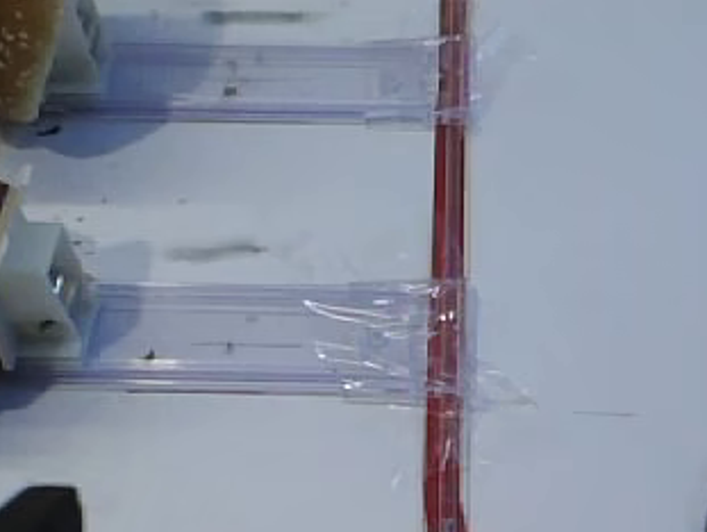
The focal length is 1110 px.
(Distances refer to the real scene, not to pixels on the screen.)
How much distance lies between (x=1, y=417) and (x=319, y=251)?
0.107 m

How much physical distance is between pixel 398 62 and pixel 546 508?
0.588ft

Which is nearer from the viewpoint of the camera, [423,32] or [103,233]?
[103,233]

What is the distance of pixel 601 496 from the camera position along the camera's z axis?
0.302 m

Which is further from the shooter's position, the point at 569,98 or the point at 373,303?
the point at 569,98

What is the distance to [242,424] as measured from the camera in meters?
0.321

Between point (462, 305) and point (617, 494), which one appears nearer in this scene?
point (617, 494)

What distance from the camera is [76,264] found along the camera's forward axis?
0.328m

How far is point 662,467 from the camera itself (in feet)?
1.002

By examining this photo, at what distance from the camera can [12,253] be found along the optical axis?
0.300 meters

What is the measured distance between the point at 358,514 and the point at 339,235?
3.80 inches

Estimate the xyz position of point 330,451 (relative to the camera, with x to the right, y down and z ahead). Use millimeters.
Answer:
(-6, 52, 314)

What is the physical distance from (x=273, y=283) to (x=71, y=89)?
0.355 ft

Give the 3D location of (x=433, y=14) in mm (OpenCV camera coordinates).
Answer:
(30, -95, 420)

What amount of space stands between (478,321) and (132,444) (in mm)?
108

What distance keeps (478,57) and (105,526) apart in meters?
0.211

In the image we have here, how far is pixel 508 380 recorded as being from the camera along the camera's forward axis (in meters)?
0.324

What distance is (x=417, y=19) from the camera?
0.419 meters

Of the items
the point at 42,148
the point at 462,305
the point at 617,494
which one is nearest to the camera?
the point at 617,494

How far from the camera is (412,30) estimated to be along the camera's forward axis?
0.415 metres

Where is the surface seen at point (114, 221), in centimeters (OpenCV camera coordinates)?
(-7.8, -1.5, 36.9)

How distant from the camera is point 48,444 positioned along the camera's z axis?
0.321 m

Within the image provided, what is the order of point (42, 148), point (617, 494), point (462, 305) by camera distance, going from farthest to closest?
point (42, 148)
point (462, 305)
point (617, 494)
